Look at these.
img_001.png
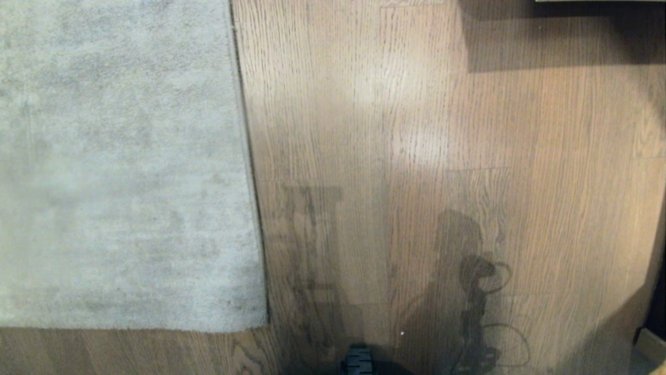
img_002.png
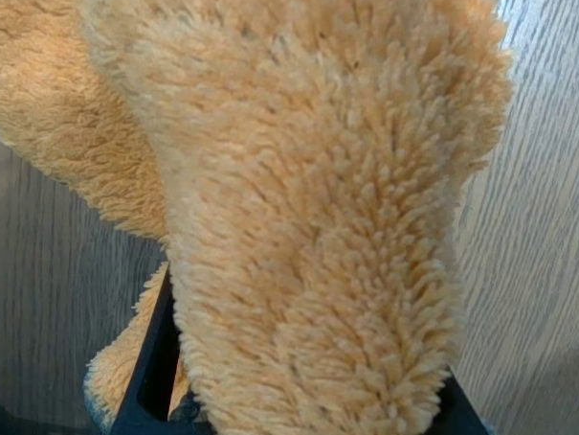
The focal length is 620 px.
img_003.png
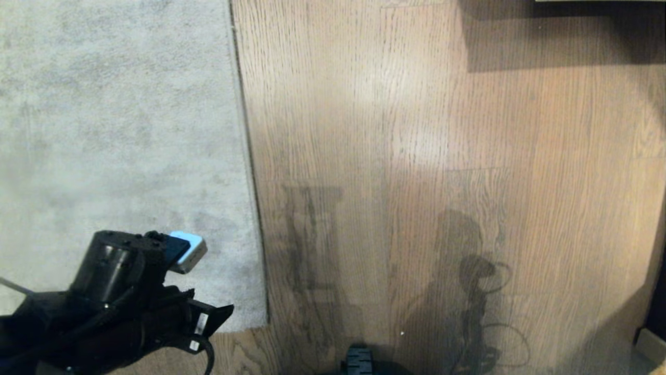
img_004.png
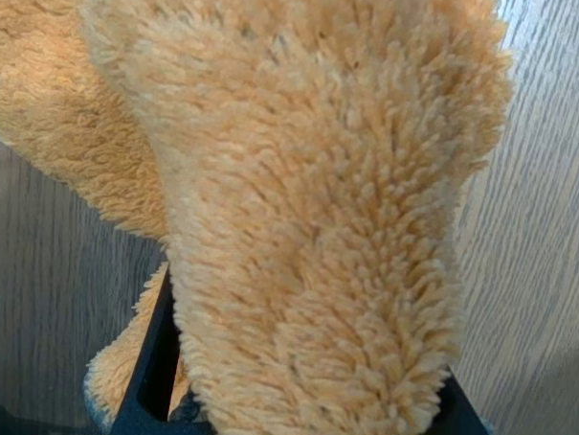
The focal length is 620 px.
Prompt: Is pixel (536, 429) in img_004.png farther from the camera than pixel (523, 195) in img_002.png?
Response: yep

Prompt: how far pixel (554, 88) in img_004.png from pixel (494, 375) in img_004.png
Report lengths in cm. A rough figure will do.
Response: 23 cm

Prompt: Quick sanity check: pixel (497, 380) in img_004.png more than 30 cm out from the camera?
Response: yep

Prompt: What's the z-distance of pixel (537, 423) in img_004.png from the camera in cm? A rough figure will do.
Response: 54 cm

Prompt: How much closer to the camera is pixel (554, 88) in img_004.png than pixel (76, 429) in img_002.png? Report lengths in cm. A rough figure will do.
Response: 7 cm

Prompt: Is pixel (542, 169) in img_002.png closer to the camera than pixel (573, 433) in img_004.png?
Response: yep

